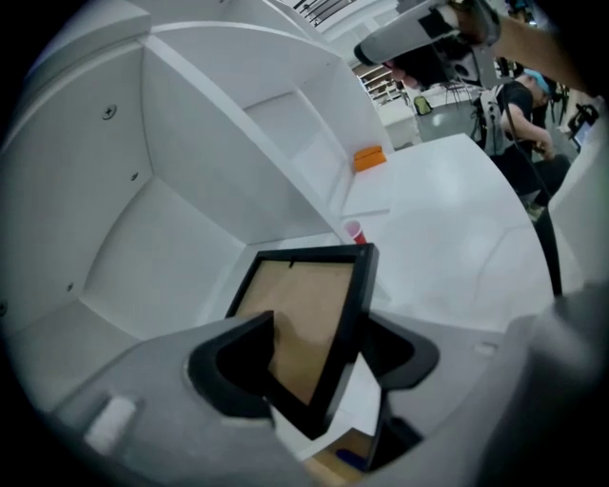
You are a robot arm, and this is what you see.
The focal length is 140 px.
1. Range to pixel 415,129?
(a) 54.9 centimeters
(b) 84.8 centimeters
(b)
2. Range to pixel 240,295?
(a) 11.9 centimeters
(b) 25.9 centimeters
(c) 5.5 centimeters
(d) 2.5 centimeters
(a)
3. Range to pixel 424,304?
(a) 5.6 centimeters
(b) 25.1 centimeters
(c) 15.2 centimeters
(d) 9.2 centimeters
(b)
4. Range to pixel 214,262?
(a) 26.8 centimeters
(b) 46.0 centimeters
(a)
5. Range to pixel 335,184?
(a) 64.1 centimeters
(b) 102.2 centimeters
(a)
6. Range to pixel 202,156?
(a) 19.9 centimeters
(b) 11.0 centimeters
(b)
